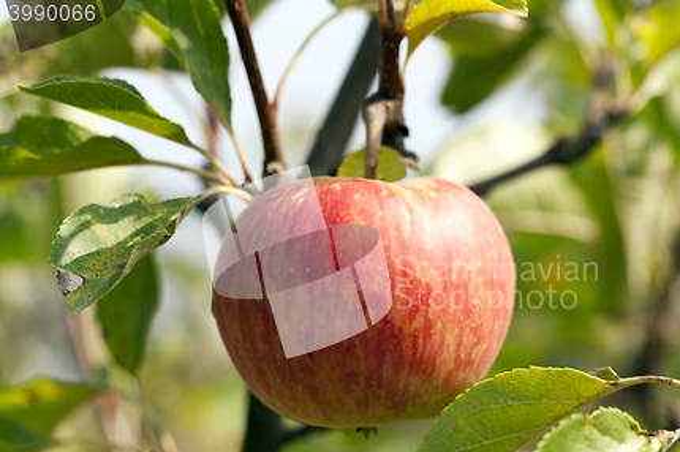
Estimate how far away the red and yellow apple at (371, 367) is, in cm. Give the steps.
Endpoints: (211, 300), (515, 300)
Actual span ≈ 7.1 cm
Apparent span = 515 − 211 = 304 px
Focal length ≈ 2930 px
Distance from the camera = focal length × actual span / apparent span = 2930 × 7.1 / 304 = 68.4 cm
